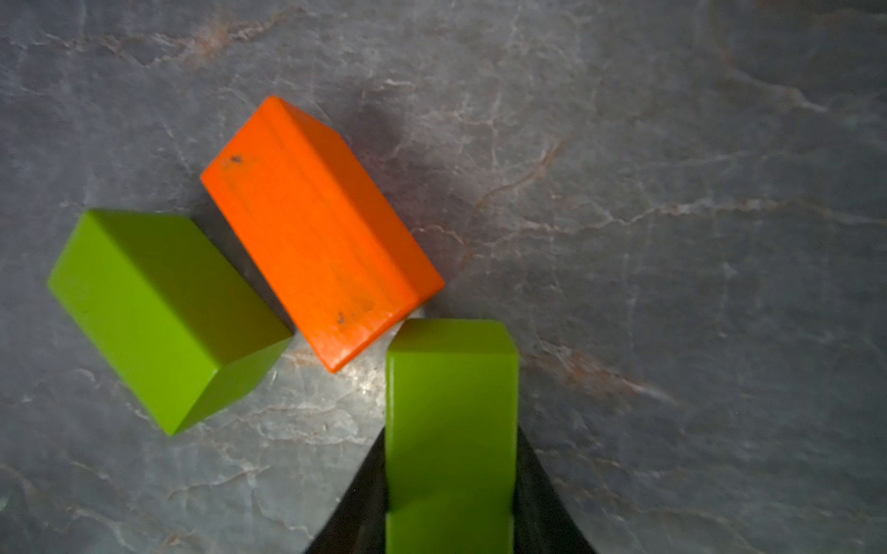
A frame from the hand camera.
- pre-approach end effector alignment for the green wooden brick at [186, 331]: 7.0 centimetres to the left and 3.7 centimetres up
- L/R offset from the jaws to the orange brick at [346, 268]: 2.4 centimetres to the left
- depth to the orange brick at [346, 268]: 7.4 centimetres
- wrist frame vert delta from the gripper axis to the orange brick at [346, 268]: 5.5 centimetres up
